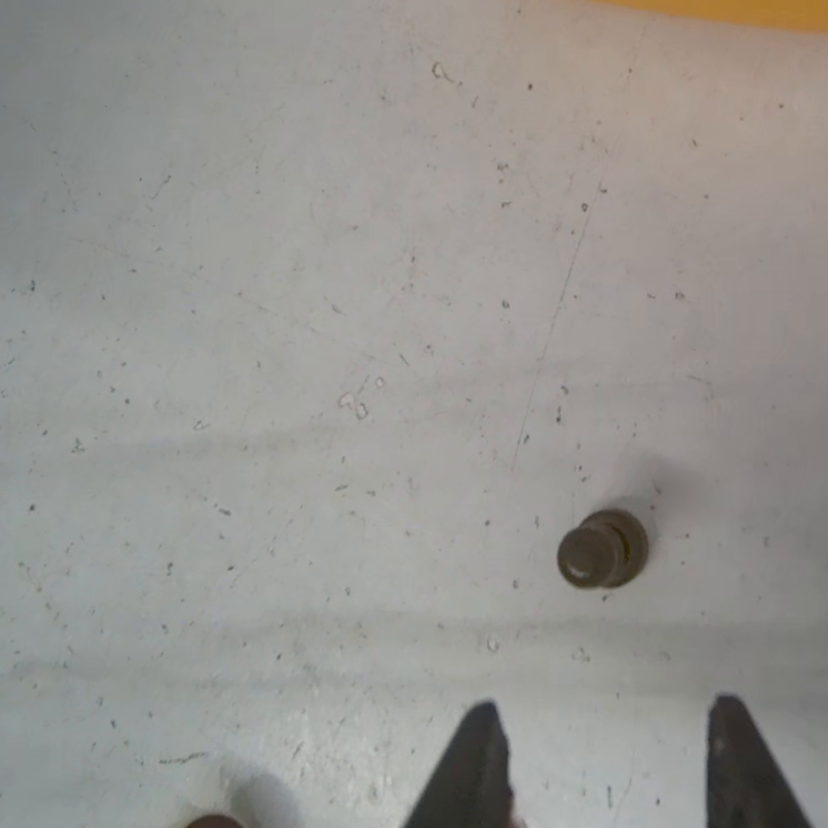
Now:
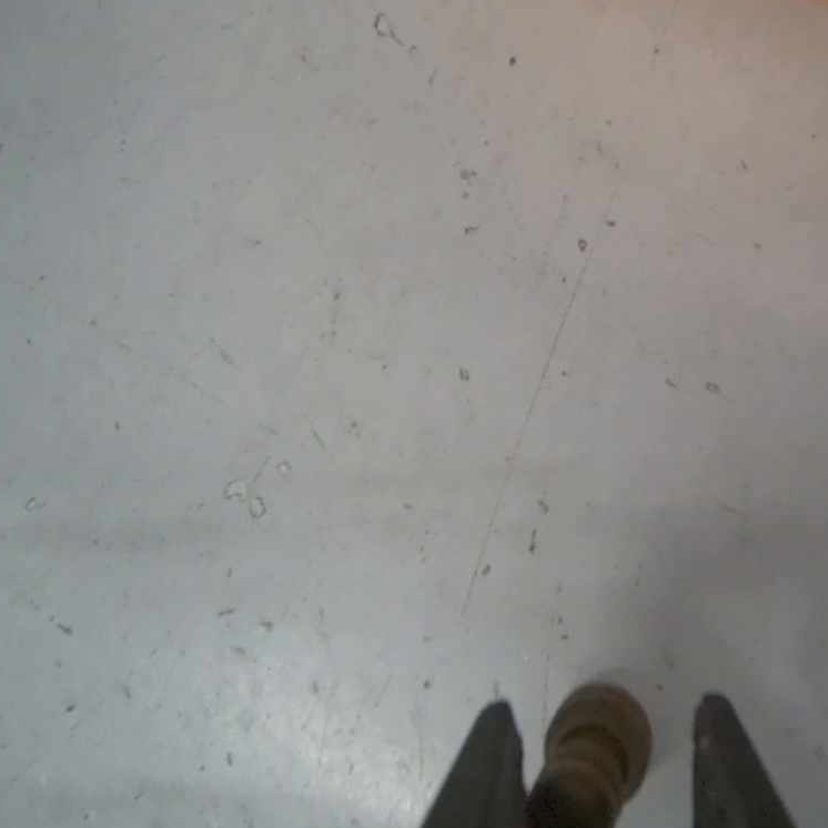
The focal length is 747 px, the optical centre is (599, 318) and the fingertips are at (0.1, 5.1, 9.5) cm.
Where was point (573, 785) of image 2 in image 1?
[592, 538]
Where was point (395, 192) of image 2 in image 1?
[452, 183]
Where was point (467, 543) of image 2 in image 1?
[512, 421]
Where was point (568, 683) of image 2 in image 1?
[587, 510]
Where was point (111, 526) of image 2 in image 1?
[257, 436]
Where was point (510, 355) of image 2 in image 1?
[537, 288]
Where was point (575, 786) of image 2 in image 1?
[594, 539]
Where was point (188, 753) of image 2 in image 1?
[317, 590]
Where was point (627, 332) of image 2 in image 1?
[618, 263]
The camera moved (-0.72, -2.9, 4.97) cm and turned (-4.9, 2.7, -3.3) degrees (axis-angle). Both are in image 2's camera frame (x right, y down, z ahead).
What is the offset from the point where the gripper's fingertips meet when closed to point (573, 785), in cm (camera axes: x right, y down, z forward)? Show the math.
Same point in image 1: (592, 538)
Lens distortion: small
Without the rotation = (592, 538) rotated by (4.9, -2.7, 3.3) degrees = (547, 469)
Shift in y = 469 - 785 = -316 px
Pixels from centre = 469 - 318 = 151 px
Depth = (focal length · move down - pixels from centre · move ahead) / shift = (747 · (-2.9) - 151 · 4.97) / (-316) = (-2166.3 - 750.47) / (-316) = -2916.77 / (-316) = 9.2 cm
Right of the camera ≈ -0.3 cm
Down from the camera ≈ 5.4 cm
Offset = (right, down, depth) - fingertips = (-0.3, 5.4, 9.2) - (0.1, 5.1, 9.5) = (-0.4, 0.3, -0.3) cm
Between the fingers? yes
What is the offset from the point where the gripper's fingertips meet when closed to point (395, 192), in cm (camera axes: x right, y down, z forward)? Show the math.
Same point in image 1: (452, 183)
Lens distortion: small
Without the rotation = (452, 183) rotated by (4.9, -2.7, 3.3) degrees = (422, 104)
Shift in y = 104 - 192 = -88 px
Pixels from centre = 104 - 318 = -214 px
Depth = (focal length · move down - pixels from centre · move ahead) / shift = (747 · (-2.9) - (-214) · 4.97) / (-88) = (-2166.3 - (-1063.58)) / (-88) = -1102.72 / (-88) = 12.5 cm
Right of the camera = (x - centre x) · depth / focal length = (395 - 599) · 12.5 / 747 = -3.4 cm
Down from the camera = (y - centre y) · depth / focal length = (192 - 318) · 12.5 / 747 = -2.1 cm
Offset = (right, down, depth) - fingertips = (-3.4, -2.1, 12.5) - (0.1, 5.1, 9.5) = (-3.5, -7.2, 3.0) cm
Between the fingers? no
